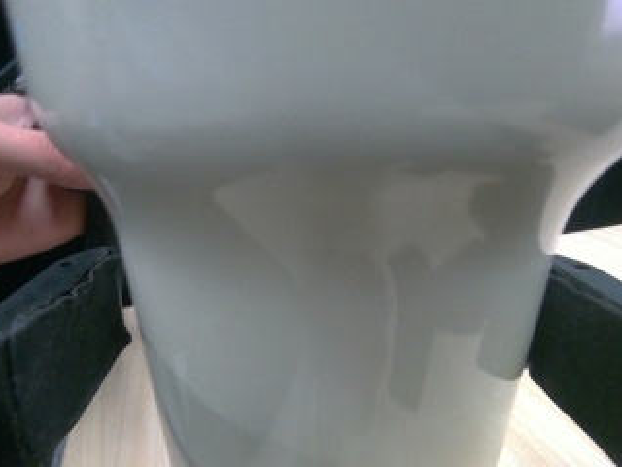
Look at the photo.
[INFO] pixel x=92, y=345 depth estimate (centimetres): 7.6
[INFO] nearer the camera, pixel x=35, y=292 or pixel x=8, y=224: pixel x=35, y=292
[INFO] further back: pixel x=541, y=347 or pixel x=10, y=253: pixel x=10, y=253
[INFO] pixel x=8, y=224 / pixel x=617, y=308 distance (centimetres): 20.4
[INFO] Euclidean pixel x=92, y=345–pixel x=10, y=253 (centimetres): 13.3
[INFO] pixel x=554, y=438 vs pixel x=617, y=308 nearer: pixel x=617, y=308
